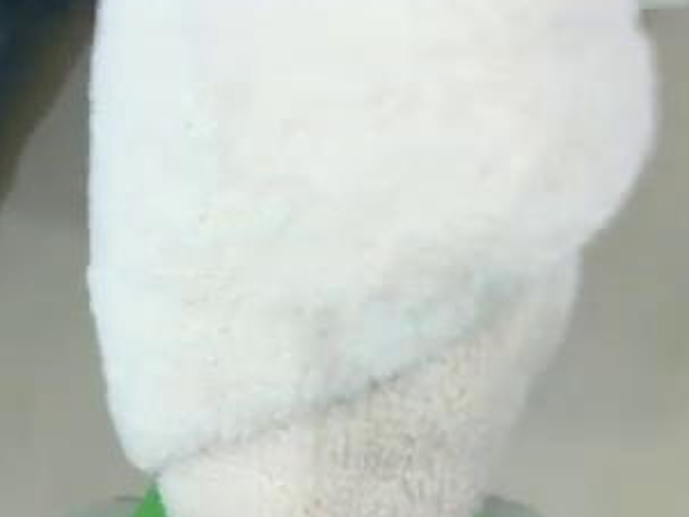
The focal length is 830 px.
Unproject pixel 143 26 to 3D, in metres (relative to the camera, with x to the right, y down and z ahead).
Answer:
(-0.022, -0.026, 0.088)

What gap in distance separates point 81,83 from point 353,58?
25.6 centimetres

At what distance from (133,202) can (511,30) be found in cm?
4.5

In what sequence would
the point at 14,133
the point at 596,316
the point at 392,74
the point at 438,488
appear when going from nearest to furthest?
the point at 392,74, the point at 438,488, the point at 14,133, the point at 596,316

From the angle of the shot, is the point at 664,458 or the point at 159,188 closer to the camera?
the point at 159,188

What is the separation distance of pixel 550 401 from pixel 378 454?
0.977ft

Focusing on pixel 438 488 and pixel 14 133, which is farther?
pixel 14 133

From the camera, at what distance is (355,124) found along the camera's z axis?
8.1 centimetres

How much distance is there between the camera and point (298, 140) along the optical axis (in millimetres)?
83

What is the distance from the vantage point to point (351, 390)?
93 mm

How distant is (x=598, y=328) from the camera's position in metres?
0.37

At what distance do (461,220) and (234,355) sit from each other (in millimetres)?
30

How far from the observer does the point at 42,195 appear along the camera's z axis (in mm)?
317

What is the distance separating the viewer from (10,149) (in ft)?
1.02

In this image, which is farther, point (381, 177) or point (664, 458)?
point (664, 458)

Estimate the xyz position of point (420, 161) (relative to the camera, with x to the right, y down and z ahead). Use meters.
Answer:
(0.008, -0.010, 0.082)

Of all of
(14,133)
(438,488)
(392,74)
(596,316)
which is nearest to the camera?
(392,74)

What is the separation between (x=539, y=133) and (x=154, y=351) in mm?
51

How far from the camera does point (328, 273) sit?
0.286ft

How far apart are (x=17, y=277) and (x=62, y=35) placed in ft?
0.33

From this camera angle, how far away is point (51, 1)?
9.76 inches

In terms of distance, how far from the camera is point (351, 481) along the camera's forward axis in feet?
0.32

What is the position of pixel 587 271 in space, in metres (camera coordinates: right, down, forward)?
(0.109, 0.006, 0.363)
